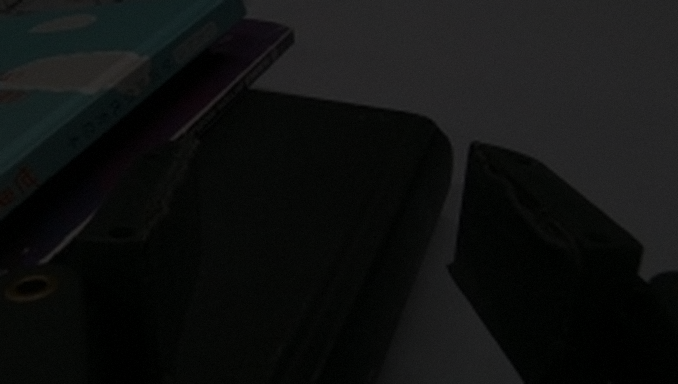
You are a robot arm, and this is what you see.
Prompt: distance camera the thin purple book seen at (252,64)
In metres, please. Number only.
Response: 0.199

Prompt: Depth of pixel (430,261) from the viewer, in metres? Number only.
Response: 0.190

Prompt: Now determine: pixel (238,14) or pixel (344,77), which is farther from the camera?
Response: pixel (344,77)

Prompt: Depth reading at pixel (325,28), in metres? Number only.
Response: 0.306

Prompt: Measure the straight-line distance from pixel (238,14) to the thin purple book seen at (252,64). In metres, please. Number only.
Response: 0.017

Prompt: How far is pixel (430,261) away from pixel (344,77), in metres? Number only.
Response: 0.113

